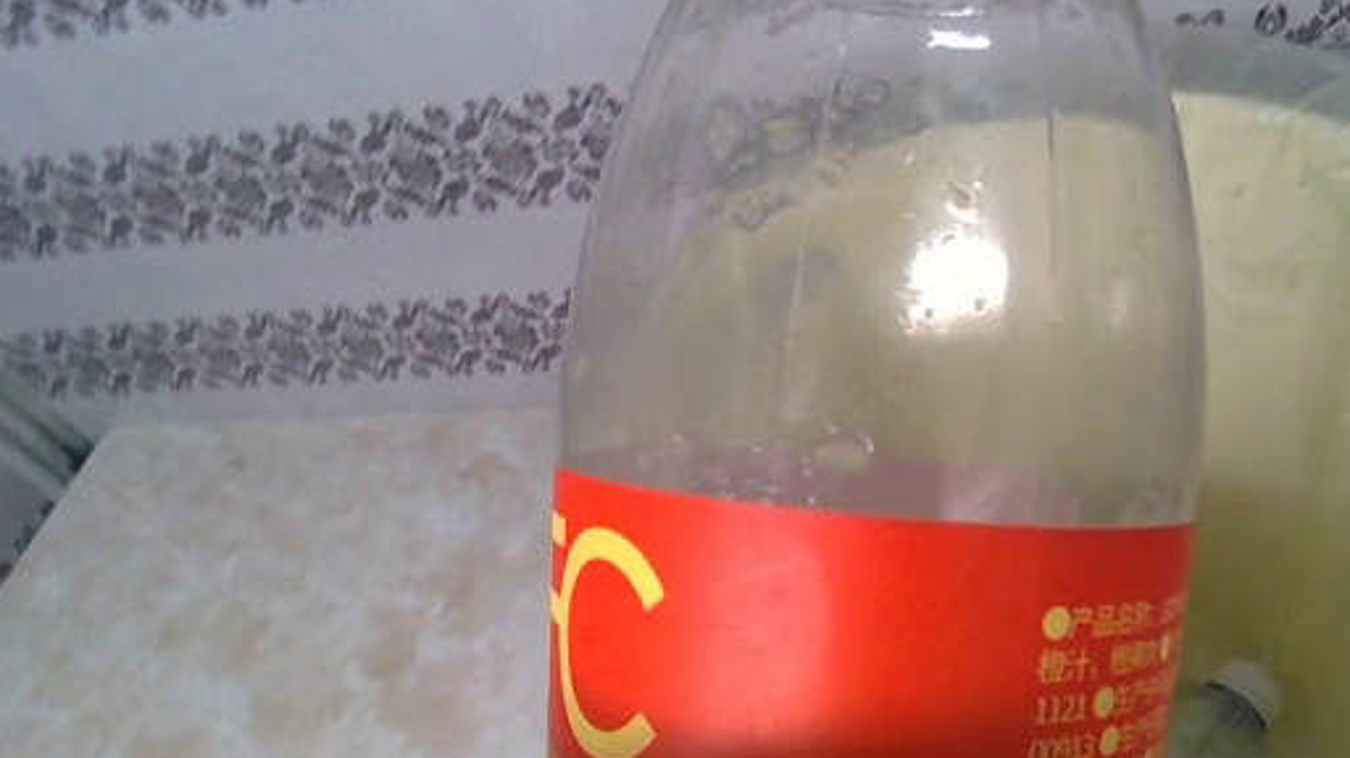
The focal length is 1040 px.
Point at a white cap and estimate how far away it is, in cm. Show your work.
Location: (1238, 675)
Endpoints: (1223, 664), (1280, 711)
Apparent size = √((1280 − 1223)² + (711 − 664)²) = 74 px
Actual size ≈ 3.2 cm
Depth = focal length × actual size ÷ apparent size = 1040 × 3.2 ÷ 74 = 45.0 cm
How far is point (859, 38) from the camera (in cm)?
7.3
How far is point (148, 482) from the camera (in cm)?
78.3
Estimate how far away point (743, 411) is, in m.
0.069
